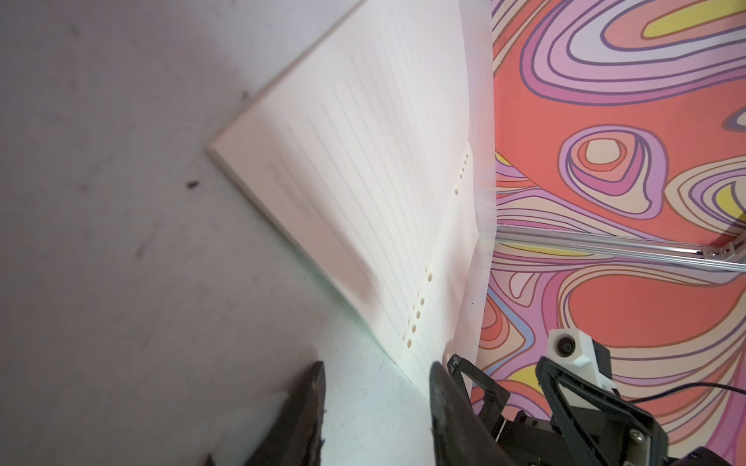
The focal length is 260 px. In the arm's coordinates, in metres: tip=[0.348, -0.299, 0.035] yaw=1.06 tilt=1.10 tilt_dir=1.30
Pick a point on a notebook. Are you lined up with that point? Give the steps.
Notebook: pixel (363, 162)
Where the gripper would land if lowered straight down: (338, 361)
Gap right in the picture ≈ 0.020 m
Gap up in the picture ≈ 0.071 m
Picture right, in the arm's axes = (cos(yaw), sin(yaw)) = (cos(1.06), sin(1.06)) = (0.489, 0.872)
Picture up, in the arm's axes = (-sin(yaw), cos(yaw)) = (-0.872, 0.489)
Move = gap right × picture right + gap up × picture up = 0.020 × (0.489, 0.872) + 0.071 × (-0.872, 0.489) = (-0.052, 0.052) m
Goal = tip + move = (0.348, -0.299) + (-0.052, 0.052) = (0.296, -0.247) m
Length of the move = √((-0.052)² + 0.052²) = 0.074 m
Lined up (within 0.02 m)? 0.074 ≥ 0.02, so no
